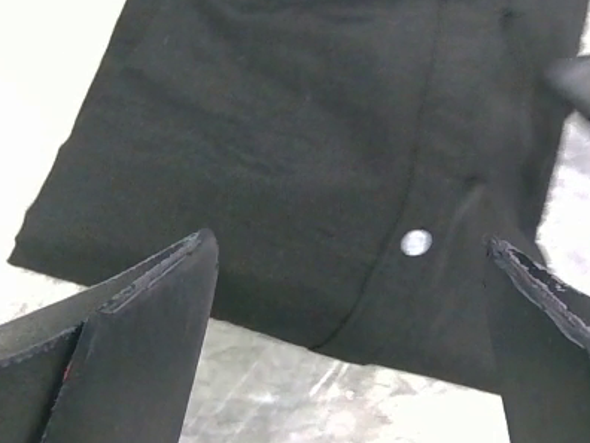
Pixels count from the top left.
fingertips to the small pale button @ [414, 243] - 13.2 centimeters
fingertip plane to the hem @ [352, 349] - 3.2 centimeters
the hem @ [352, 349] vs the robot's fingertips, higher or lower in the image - lower
